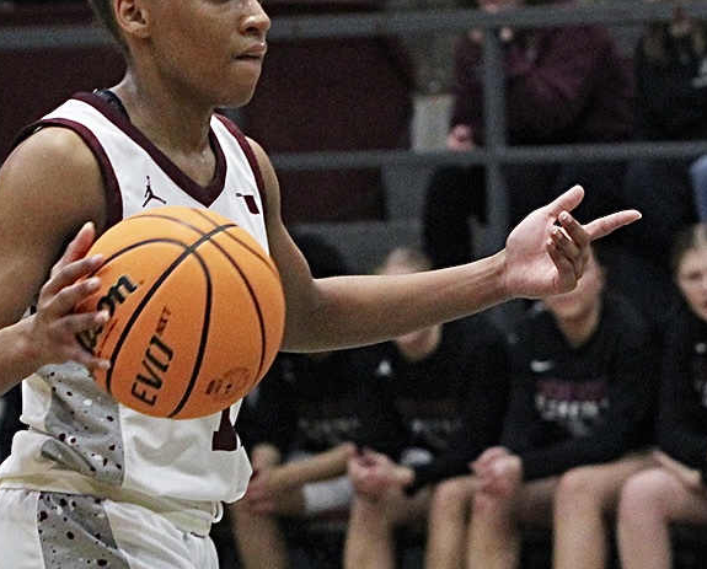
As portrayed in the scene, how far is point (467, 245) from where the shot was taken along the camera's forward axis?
16.5 meters

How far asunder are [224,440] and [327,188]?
449 inches

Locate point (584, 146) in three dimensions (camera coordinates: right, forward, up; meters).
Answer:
(0.70, 16.00, 0.42)

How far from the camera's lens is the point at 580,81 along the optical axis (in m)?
16.3

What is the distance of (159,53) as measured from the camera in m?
5.92

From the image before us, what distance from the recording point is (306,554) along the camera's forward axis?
16.5 metres

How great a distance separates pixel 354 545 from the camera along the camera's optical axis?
15524mm

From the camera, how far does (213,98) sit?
594 centimetres

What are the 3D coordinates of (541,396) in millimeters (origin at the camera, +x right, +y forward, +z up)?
(555, 15461, -330)

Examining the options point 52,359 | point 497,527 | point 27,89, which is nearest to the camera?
point 52,359

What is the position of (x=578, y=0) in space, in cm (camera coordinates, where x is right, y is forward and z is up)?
(82, 1909, 103)

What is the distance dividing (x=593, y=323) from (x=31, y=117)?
349cm

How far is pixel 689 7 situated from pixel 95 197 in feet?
32.6

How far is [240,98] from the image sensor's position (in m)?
5.89

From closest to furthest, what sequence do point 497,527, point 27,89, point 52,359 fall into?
point 52,359, point 497,527, point 27,89

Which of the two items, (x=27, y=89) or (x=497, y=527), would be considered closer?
(x=497, y=527)

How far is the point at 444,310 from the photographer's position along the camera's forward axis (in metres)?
6.34

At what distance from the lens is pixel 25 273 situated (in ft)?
18.9

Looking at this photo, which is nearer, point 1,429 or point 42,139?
point 42,139

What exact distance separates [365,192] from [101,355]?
11.6 metres

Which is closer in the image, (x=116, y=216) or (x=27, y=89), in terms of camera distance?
(x=116, y=216)

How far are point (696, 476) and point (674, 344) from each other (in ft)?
1.37

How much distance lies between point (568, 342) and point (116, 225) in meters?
9.81
